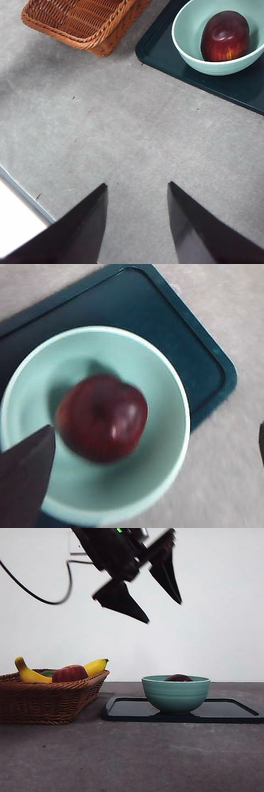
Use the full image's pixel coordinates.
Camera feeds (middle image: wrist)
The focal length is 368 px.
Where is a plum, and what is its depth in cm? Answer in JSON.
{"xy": [101, 418], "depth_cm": 24.0}
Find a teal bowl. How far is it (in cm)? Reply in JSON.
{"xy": [164, 454], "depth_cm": 25.7}
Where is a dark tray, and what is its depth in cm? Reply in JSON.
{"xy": [172, 324], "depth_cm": 34.7}
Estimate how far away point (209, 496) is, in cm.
30.1
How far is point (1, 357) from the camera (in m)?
0.285
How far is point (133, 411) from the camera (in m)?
0.248
